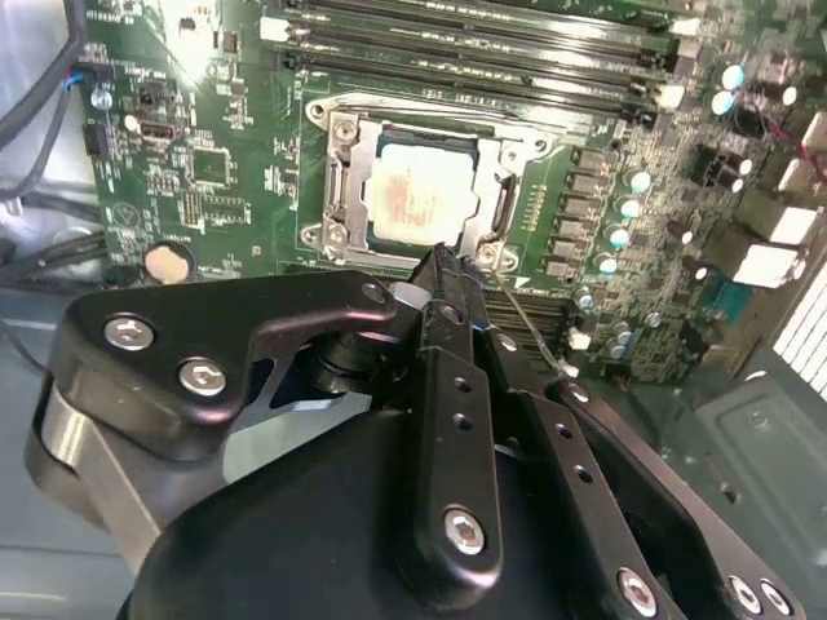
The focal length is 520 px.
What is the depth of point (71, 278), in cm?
26.6
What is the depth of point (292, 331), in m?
0.091
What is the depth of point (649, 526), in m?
0.094
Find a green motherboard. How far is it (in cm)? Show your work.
Position in the image: (268, 136)
Opposite edges: (98, 191), (769, 191)
Size in the image = 769 - 98 = 671 px
Actual size ≈ 29.3 cm
Distance from the camera = focal length * actual size / size in the image = 520 * 29.3 / 671 = 22.7 cm
